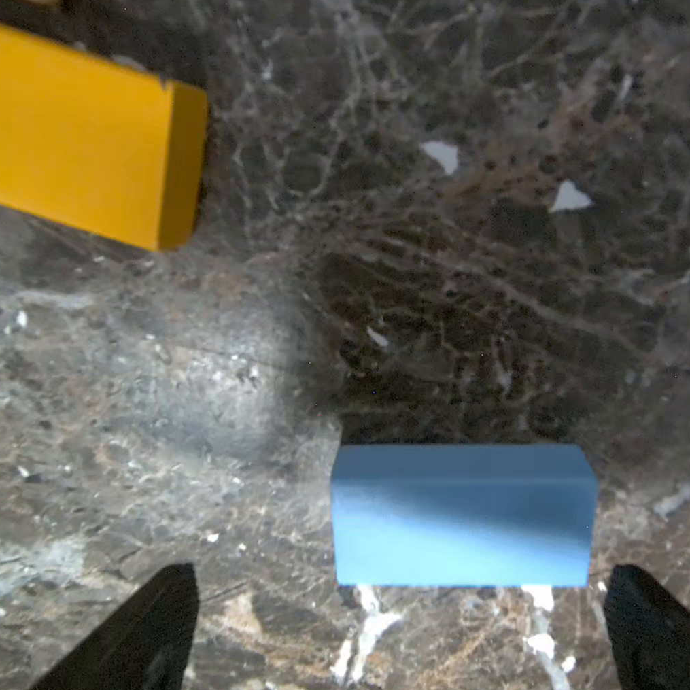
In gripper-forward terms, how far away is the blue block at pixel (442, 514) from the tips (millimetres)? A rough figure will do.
10 millimetres
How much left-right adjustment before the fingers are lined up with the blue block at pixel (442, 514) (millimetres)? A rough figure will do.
right: 9 millimetres
